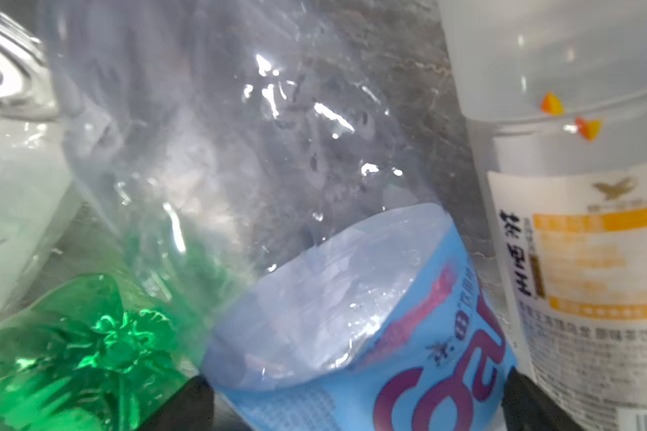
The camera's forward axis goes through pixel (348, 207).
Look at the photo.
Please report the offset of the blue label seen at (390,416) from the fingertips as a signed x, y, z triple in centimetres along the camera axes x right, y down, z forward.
(0.9, 0.0, -1.0)

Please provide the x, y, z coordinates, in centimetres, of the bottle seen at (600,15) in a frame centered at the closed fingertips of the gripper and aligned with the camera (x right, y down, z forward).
(4.5, -8.2, -3.3)

